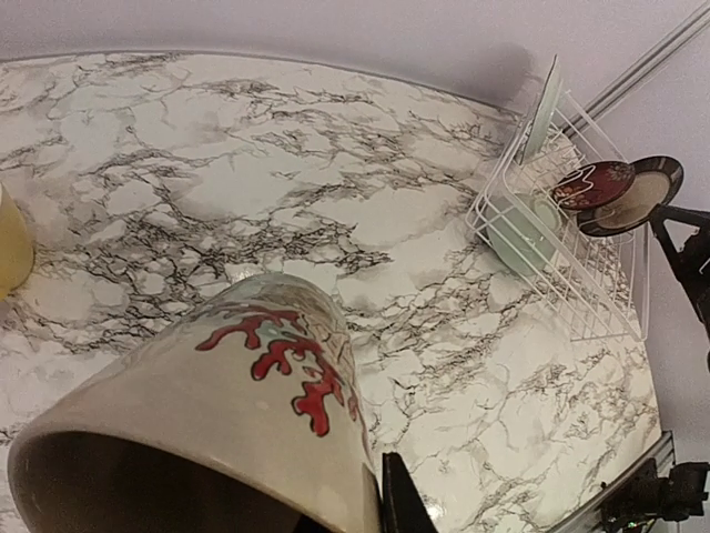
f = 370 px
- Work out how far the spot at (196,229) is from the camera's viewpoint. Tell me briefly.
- Close to 346 mm.
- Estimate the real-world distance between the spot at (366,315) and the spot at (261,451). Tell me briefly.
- Roughly 330 mm in a straight line.
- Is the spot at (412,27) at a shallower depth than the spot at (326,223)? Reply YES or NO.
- NO.
